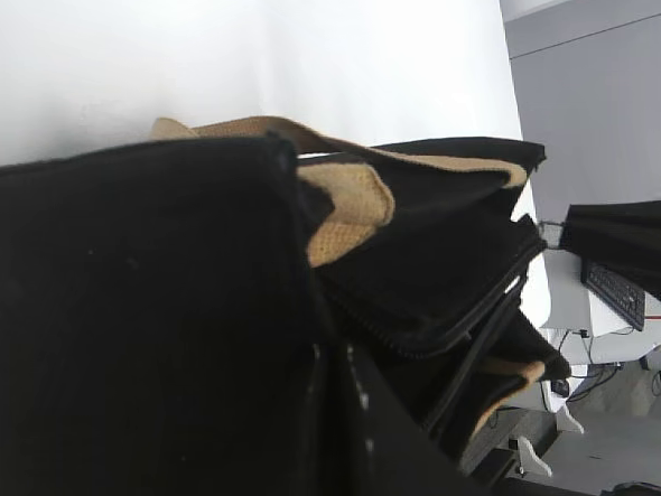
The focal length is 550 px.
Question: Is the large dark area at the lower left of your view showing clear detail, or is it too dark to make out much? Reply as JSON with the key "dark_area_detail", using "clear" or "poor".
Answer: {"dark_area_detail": "poor"}

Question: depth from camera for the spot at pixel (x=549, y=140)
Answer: 80.0 centimetres.

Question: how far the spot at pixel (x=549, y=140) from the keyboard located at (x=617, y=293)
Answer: 33.6 centimetres.

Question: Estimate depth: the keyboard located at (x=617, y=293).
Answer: 96.3 centimetres.

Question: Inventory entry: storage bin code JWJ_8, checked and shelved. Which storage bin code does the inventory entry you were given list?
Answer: The inventory entry lists storage bin code JWJ_8.

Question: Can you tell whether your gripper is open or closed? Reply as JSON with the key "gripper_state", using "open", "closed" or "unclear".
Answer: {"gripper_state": "unclear"}

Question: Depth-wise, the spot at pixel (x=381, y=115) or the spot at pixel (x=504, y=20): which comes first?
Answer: The spot at pixel (x=381, y=115).

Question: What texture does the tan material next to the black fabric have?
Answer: A woven, grid-like texture

